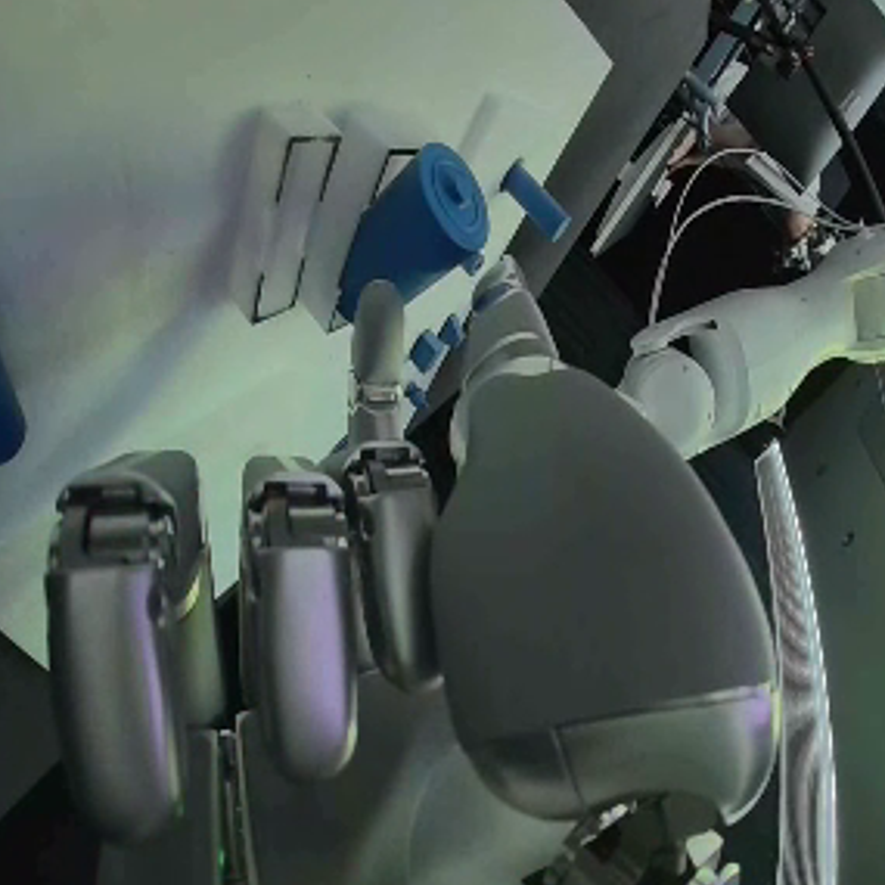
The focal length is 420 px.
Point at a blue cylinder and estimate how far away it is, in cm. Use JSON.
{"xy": [430, 215], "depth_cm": 11.1}
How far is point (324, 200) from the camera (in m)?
0.115
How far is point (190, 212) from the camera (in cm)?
9.2
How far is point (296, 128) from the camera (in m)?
0.091
